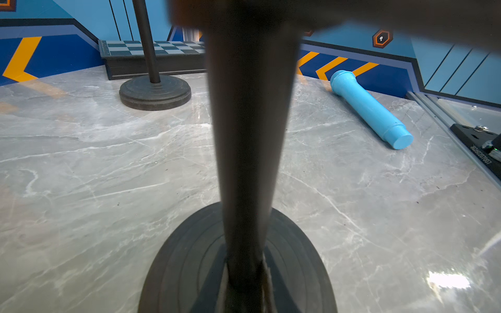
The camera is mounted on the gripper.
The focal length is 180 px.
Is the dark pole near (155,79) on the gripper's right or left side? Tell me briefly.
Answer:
My answer: left.
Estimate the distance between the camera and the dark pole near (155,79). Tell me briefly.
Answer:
I'd say 29.4 cm.
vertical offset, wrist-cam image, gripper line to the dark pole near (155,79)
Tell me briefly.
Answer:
5.8 cm up in the tool frame.
